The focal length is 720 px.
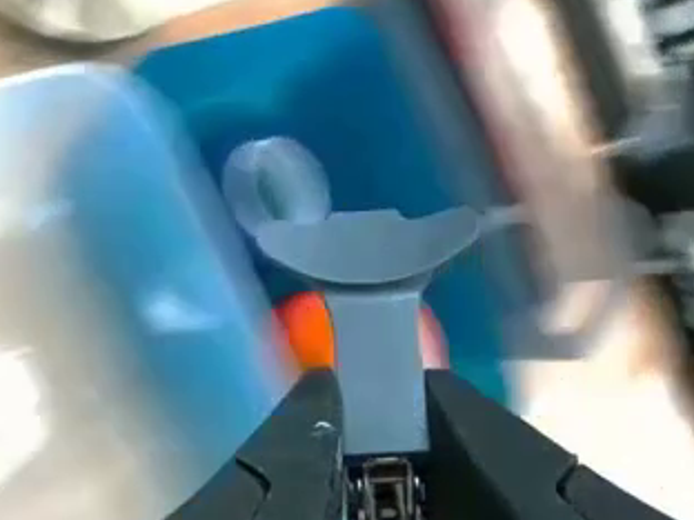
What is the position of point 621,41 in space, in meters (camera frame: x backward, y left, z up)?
(-0.660, -0.244, 0.195)

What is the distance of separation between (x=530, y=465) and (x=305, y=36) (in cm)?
23.7

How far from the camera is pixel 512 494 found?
67mm

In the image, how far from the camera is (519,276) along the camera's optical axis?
311mm

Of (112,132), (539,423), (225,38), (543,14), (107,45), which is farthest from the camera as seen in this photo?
(543,14)

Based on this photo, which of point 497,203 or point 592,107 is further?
point 592,107

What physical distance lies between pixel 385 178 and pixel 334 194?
27mm

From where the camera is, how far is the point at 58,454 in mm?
233

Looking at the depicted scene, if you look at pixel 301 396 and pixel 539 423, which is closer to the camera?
pixel 301 396

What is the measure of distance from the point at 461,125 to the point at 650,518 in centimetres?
24.7

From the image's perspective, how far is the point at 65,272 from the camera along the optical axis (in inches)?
9.78

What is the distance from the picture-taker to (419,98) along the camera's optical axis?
29.2 centimetres

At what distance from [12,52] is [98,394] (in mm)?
126

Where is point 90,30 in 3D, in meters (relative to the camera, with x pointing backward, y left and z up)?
(-0.260, 0.094, 0.083)

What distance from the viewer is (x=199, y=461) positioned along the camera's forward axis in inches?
10.26

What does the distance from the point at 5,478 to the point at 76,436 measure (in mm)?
27

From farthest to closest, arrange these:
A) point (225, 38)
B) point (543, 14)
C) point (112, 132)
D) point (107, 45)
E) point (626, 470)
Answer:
point (543, 14), point (626, 470), point (107, 45), point (225, 38), point (112, 132)

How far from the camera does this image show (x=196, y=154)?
0.942 ft

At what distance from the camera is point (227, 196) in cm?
28.6

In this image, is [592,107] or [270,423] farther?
[592,107]

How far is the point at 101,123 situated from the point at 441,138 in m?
0.139

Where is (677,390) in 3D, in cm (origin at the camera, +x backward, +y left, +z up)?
(-63.5, -28.7, -11.4)

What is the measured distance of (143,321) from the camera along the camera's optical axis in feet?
0.808
